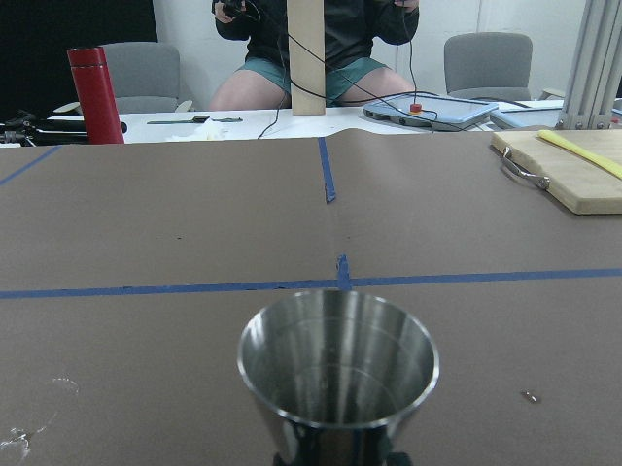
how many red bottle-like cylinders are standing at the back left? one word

One

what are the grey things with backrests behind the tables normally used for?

sitting on

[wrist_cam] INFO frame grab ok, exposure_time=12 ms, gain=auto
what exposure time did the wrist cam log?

The logged exposure time is 12 ms.

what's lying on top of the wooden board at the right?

a long yellow strip

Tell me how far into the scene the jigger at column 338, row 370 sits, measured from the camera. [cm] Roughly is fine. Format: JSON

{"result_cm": 18}

